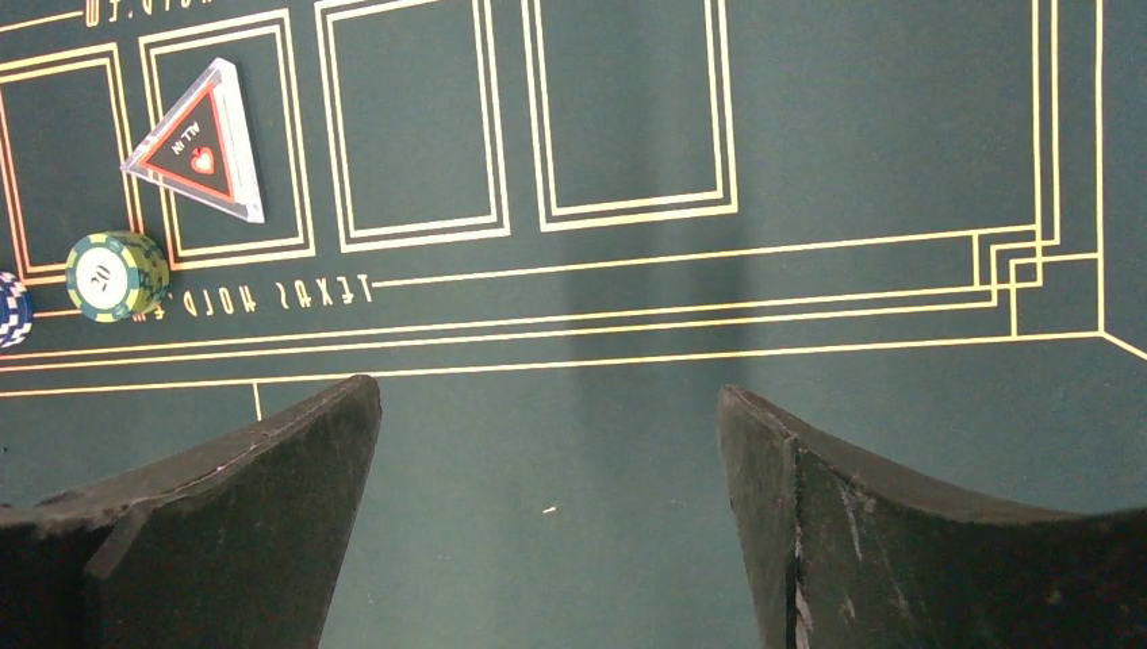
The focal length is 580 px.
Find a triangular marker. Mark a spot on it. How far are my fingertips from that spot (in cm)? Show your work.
Where the fingertips would meet: pixel (544, 391), depth: about 14.9 cm
Triangular marker: pixel (192, 156), depth: about 25.6 cm
Ahead = object depth - fingertip depth = 25.6 - 14.9 = 10.7 cm
Right of the fingertips: about -16.1 cm
Down from the fingertips: about -9.2 cm
Total distance = sqrt(ahead^2 + right^2 + down^2) = sqrt(10.7^2 + (-16.1)^2 + (-9.2)^2) = 21.4 cm
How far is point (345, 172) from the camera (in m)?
0.253
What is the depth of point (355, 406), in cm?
13.2
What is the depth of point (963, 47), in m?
0.204
